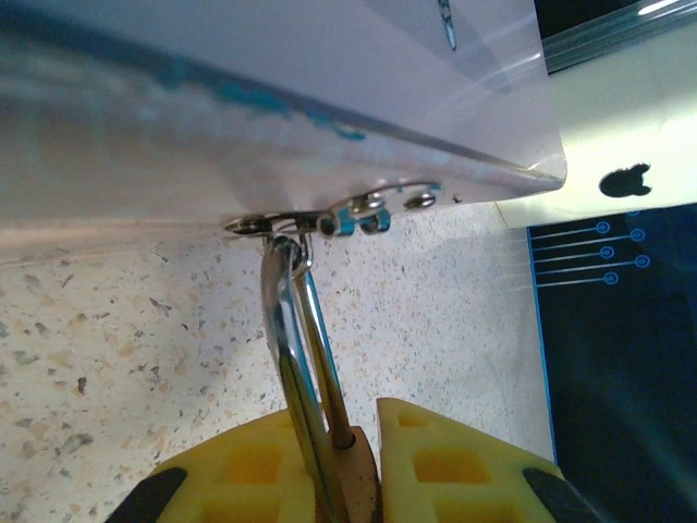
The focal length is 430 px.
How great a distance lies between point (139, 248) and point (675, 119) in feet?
1.316

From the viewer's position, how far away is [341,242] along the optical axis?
0.622 feet

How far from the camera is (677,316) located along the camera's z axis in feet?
1.744

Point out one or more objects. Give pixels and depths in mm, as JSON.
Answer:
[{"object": "small brass padlock", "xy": [358, 479], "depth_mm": 70}]

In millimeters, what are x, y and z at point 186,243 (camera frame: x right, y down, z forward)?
(-46, -5, 122)

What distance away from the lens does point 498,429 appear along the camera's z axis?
34.4 centimetres

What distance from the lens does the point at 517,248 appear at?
51.7cm

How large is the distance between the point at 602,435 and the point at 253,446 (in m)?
0.630

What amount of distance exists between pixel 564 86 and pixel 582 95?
2.5 cm

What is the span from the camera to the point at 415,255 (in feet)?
0.841

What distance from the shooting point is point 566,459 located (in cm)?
57.1

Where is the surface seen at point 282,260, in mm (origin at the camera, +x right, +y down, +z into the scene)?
(-10, 0, 63)

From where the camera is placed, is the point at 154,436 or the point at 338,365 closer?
the point at 154,436

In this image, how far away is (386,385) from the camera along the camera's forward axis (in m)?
0.205

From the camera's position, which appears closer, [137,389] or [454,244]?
[137,389]

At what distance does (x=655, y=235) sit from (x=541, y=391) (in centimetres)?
26.5

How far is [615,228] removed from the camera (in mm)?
589
